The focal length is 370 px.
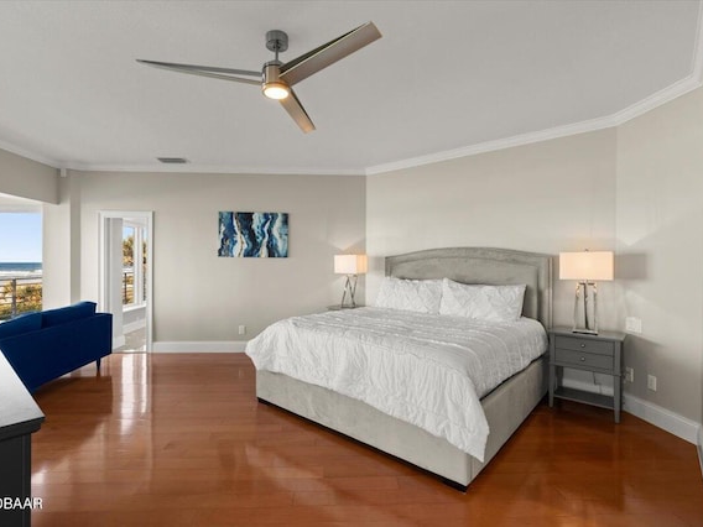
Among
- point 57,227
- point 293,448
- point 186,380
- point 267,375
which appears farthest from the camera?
point 57,227

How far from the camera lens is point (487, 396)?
97.1 inches

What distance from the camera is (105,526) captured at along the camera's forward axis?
1855 mm

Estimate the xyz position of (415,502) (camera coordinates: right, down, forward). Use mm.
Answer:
(353, 1340, 2097)

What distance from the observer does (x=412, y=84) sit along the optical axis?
9.52 ft

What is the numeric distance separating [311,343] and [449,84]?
2318 mm

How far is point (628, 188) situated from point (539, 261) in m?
0.97

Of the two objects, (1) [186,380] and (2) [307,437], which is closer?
(2) [307,437]

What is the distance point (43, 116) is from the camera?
3431 millimetres

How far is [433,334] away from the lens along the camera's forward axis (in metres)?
2.95

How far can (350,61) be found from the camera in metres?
2.54

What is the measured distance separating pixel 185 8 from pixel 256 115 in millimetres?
1474

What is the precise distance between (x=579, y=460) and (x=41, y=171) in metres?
6.53

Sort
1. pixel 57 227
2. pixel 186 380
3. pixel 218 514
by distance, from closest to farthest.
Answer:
pixel 218 514
pixel 186 380
pixel 57 227

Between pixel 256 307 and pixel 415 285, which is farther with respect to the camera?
pixel 256 307

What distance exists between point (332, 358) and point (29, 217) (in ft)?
17.1

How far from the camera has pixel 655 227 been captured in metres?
3.15

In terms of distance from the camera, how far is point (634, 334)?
10.9ft

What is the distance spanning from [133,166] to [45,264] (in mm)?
1801

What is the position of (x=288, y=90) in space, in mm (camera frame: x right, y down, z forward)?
(-364, -995, 2132)

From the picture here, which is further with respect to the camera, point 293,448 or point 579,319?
point 579,319

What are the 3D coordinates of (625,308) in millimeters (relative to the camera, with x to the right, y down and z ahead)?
(2425, 401, 3398)

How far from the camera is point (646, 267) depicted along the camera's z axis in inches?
127
